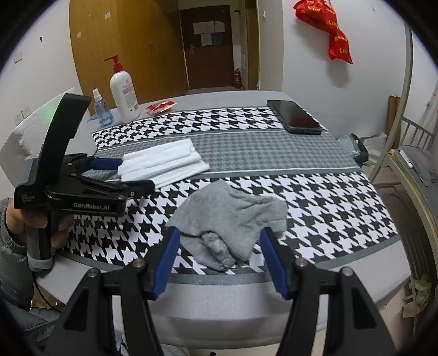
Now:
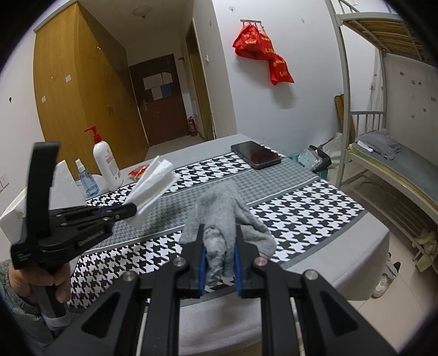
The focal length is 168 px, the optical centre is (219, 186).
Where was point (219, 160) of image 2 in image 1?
[249, 111]
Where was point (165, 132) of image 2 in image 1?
[208, 78]
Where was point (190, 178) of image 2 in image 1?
[209, 122]
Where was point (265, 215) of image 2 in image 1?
[282, 192]
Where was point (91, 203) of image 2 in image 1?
[100, 134]
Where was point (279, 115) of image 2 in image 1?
[329, 91]
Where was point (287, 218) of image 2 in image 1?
[308, 206]
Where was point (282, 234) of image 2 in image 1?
[294, 227]
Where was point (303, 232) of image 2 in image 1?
[322, 235]
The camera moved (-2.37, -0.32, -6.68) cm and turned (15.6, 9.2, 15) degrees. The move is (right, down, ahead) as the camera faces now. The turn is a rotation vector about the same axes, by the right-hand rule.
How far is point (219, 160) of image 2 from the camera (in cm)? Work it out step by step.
In image 1: (249, 111)
Lens distortion: too large to triangulate
Estimated depth ≈ 45.4 cm
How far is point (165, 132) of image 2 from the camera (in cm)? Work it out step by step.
In image 1: (208, 78)
Lens distortion: too large to triangulate
Estimated depth ≈ 363.3 cm
